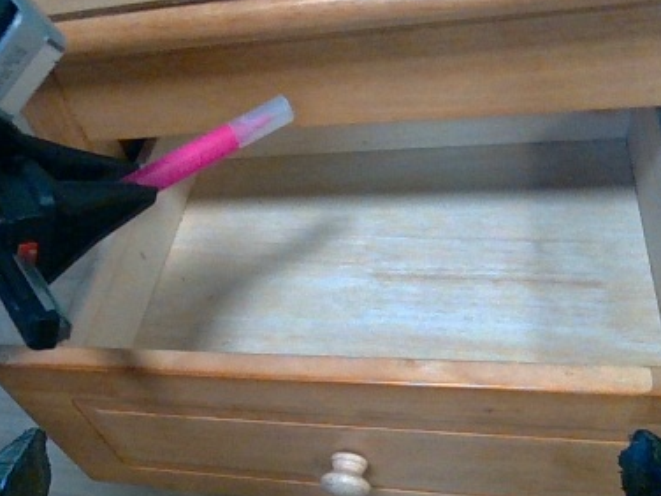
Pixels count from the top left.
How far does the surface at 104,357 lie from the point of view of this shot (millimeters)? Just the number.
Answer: 325
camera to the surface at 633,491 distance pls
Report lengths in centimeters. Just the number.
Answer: 10.1
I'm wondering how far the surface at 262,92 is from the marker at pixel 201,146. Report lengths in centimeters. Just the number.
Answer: 7.2
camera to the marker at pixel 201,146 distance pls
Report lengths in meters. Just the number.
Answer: 0.356
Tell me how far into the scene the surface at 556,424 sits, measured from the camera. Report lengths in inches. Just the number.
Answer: 11.6
